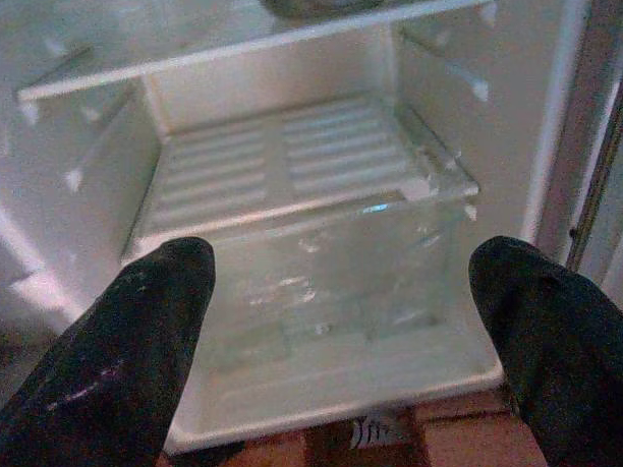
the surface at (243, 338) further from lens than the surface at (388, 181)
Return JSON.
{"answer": true}
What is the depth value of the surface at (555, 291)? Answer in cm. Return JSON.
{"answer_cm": 7.1}
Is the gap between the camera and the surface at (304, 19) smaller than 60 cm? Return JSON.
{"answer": true}
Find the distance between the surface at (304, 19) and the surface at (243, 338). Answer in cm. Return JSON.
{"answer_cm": 39.9}
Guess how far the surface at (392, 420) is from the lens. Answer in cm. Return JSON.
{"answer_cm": 71.6}
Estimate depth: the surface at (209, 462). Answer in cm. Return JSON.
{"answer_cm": 52.7}
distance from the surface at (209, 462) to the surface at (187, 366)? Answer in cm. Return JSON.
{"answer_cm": 52.6}
